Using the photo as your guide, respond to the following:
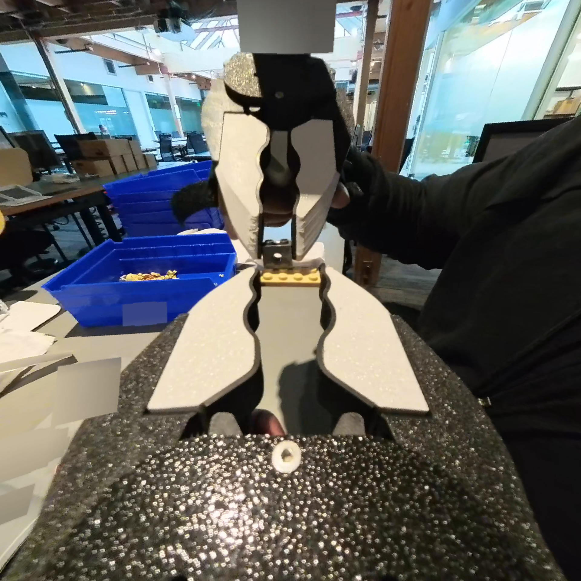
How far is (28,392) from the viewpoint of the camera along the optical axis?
1.165ft

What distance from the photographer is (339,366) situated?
72mm

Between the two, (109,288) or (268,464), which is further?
(109,288)

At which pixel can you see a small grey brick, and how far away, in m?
(277, 256), 0.133 m

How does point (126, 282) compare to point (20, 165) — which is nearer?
point (126, 282)

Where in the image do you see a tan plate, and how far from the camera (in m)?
(290, 278), 0.129 m

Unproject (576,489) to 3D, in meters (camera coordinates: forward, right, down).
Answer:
(0.174, 0.204, 0.142)

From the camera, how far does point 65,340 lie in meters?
0.44

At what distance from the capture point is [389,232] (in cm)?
35.5

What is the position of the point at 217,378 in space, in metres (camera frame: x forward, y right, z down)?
(0.069, -0.021, 0.025)

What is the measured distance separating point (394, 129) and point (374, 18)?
4.96m

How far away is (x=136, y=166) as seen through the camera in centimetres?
251.7

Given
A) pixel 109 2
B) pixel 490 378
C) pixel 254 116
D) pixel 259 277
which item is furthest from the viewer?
pixel 109 2

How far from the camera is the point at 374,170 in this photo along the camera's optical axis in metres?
0.31

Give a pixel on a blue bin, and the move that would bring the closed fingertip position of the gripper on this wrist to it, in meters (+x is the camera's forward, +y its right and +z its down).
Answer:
(94,295), offset (0.276, -0.337, 0.020)

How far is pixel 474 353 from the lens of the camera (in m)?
0.27

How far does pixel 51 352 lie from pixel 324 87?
0.56 m

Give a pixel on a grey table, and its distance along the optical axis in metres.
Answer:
(94,342), 0.436 metres

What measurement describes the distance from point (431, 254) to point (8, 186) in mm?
2307

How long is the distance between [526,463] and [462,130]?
4.35m

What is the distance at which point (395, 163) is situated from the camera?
58.35 inches
